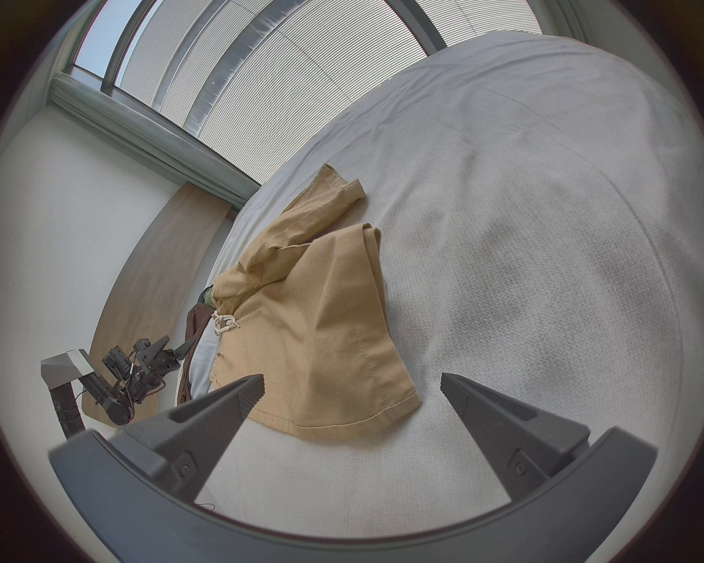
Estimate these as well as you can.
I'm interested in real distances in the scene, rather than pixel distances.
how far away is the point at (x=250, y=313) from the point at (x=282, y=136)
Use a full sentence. The point at (x=250, y=313) lies at a distance from the point at (x=282, y=136) of about 1.169 metres.
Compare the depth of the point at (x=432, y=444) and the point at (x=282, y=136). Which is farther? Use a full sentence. In this photo, of the point at (x=432, y=444) and the point at (x=282, y=136), the more distant one is the point at (x=282, y=136).
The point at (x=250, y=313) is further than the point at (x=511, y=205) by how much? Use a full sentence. The distance from the camera to the point at (x=250, y=313) minus the distance to the point at (x=511, y=205) comes out to 0.204 metres.
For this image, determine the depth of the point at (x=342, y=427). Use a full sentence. The point at (x=342, y=427) is at a depth of 0.112 metres.
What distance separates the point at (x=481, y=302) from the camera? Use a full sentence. The point at (x=481, y=302) has a depth from the camera of 0.105 metres.
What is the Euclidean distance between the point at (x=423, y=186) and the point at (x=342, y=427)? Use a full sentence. distance from the point at (x=423, y=186) to the point at (x=342, y=427) is roughly 0.222 metres
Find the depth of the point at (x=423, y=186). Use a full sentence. The distance between the lens and the point at (x=423, y=186) is 0.174 metres.
